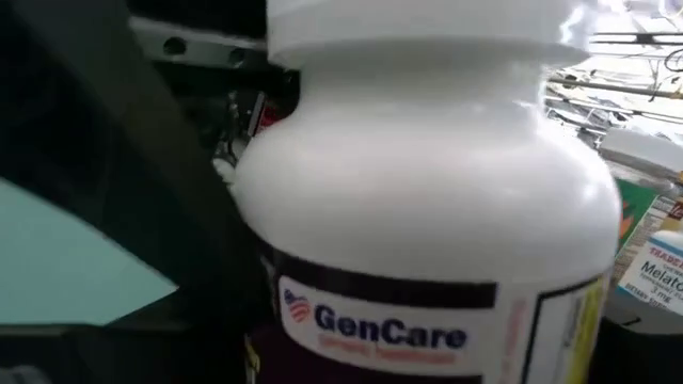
How should the jaws travel relative to themselves to get to the white bottle at pixel (430,207)? Report lengths in inches. Round it.
right 0; up 1; back 2
Up or down, in the image from the gripper's camera, to point the fingers at the white cap at pixel (312,25)?
up
Is the white cap at pixel (312,25) on the left or right of the gripper as seen in the photo?
left
